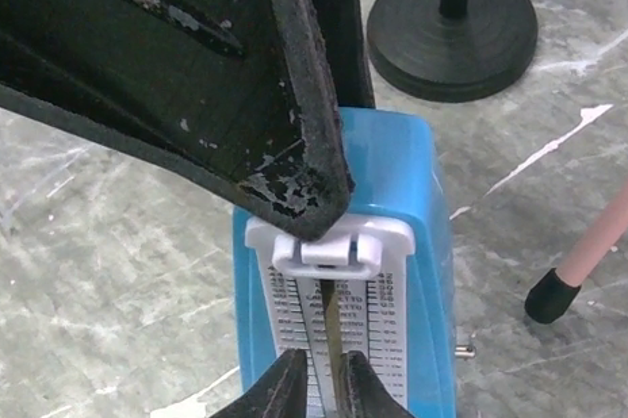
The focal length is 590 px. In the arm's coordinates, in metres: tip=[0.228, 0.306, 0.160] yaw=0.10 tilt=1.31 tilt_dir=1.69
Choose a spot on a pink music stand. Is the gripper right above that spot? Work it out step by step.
Pink music stand: at (552, 296)
Spot straight below the gripper: (322, 363)
Error right in the image ≈ 0.096 m
Error up in the image ≈ 0.074 m
Image right, in the arm's axes = (cos(yaw), sin(yaw)) = (cos(0.10), sin(0.10)) = (0.995, 0.100)
Image up, in the arm's axes = (-sin(yaw), cos(yaw)) = (-0.100, 0.995)
Move = error right × image right + error up × image up = 0.096 × (0.995, 0.100) + 0.074 × (-0.100, 0.995) = (0.088, 0.083) m
New position = tip + move = (0.228, 0.306) + (0.088, 0.083) = (0.316, 0.389) m
Length of the move = √(0.088² + 0.083²) = 0.121 m
Lined up (within 0.02 m)? 0.121 ≥ 0.02, so no
